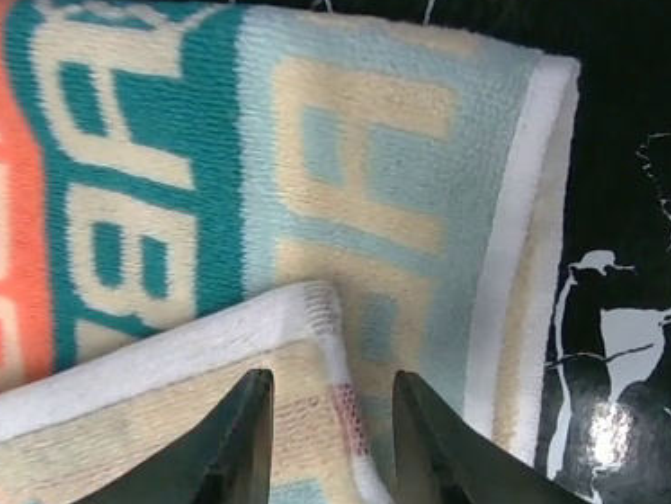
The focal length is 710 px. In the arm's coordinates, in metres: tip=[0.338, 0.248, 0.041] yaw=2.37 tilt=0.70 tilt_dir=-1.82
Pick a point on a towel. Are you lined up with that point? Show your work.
Towel: pixel (22, 452)
Going straight down, the gripper lands at: (353, 368)
Error right in the picture: about -0.099 m
Error up in the picture: about -0.038 m
Picture right, in the arm's axes = (cos(yaw), sin(yaw)) = (cos(2.37), sin(2.37)) = (-0.717, 0.697)
Picture up, in the arm's axes = (-sin(yaw), cos(yaw)) = (-0.697, -0.717)
Move = error right * picture right + error up * picture up = -0.099 * (-0.717, 0.697) + (-0.038) * (-0.697, -0.717) = (0.097, -0.042) m
New position = tip + move = (0.338, 0.248) + (0.097, -0.042) = (0.435, 0.206) m
Length of the move = sqrt(0.097^2 + (-0.042)^2) = 0.106 m
Lined up (within 0.02 m)? 0.106 >= 0.02, so no
